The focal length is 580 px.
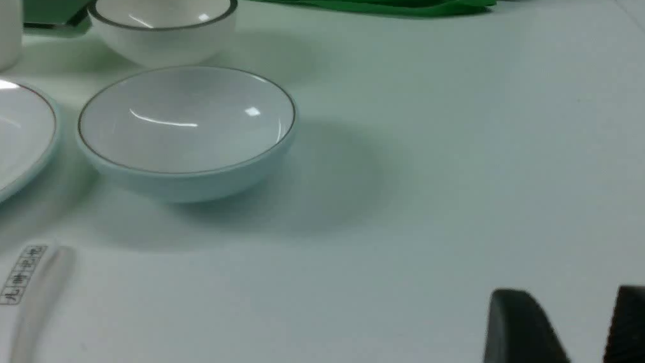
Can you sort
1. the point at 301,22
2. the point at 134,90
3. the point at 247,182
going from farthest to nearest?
the point at 301,22, the point at 134,90, the point at 247,182

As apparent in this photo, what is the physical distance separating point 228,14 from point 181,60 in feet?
0.167

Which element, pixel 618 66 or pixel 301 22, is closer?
pixel 618 66

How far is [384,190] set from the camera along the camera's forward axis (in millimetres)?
372

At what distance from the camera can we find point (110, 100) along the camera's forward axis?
393 millimetres

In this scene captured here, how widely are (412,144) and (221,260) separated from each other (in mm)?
169

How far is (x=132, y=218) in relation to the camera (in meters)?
0.345

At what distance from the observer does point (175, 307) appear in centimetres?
29.3

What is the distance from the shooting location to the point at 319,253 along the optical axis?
1.062 feet

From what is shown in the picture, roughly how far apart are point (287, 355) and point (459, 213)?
14.5 cm

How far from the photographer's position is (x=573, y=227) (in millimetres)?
345

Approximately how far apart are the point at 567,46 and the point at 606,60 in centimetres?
4.2

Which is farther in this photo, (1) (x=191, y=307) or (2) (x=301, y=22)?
(2) (x=301, y=22)

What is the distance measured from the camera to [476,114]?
17.75 inches

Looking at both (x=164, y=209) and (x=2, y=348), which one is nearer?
(x=2, y=348)

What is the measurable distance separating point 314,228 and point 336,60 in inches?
9.03

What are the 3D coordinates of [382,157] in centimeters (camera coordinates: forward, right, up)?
(40.2, 4.2, 1.7)

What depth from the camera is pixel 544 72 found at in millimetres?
513

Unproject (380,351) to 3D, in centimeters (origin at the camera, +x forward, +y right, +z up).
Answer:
(27.2, 2.7, -8.0)

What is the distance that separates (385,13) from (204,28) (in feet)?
0.798

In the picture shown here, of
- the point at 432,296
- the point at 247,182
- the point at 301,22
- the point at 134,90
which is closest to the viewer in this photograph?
the point at 432,296

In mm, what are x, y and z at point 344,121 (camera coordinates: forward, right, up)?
(437, 16, 45)

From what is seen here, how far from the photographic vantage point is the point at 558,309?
29.3 cm
